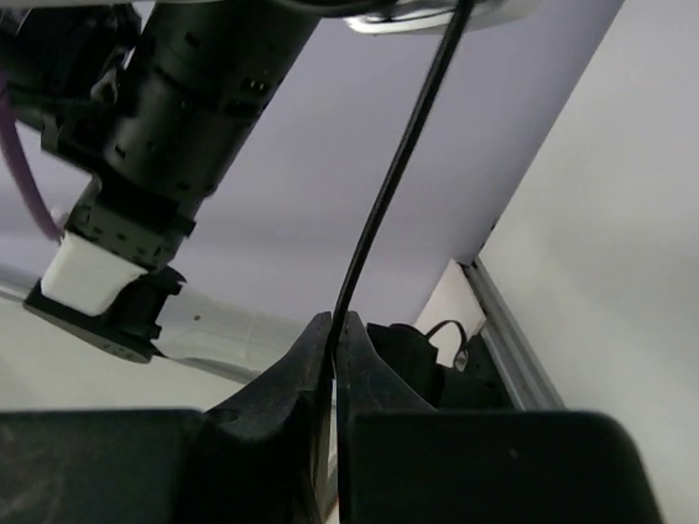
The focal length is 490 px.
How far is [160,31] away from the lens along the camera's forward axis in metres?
0.183

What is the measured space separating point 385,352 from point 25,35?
346 millimetres

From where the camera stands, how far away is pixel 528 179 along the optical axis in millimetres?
597

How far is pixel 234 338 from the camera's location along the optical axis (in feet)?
1.498

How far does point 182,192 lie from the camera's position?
0.733 feet

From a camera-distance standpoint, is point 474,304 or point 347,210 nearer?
point 474,304

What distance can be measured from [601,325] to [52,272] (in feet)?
1.456

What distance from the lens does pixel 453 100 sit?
0.636 m

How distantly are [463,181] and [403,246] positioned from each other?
0.419 feet

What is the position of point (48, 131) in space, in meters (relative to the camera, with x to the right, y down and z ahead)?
(-0.131, -0.057, 0.212)

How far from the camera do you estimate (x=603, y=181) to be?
447 millimetres

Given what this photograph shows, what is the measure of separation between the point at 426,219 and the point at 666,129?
1.152 ft

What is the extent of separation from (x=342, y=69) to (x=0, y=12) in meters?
0.495

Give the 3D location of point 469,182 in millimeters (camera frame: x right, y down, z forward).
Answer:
(167, -111, 680)

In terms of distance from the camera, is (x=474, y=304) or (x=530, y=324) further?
(x=474, y=304)

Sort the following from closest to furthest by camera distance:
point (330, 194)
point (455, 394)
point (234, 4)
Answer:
point (234, 4)
point (455, 394)
point (330, 194)

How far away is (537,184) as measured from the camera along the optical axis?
1.874ft

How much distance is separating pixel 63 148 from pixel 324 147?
0.473 meters

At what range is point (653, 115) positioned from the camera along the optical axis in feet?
1.347

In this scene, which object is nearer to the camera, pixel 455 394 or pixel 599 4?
pixel 455 394

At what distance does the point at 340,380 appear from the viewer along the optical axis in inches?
3.61

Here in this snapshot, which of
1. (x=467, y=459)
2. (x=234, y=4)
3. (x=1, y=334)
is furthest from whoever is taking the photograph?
(x=1, y=334)

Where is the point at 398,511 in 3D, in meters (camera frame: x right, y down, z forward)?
(0.003, 0.015, 0.029)
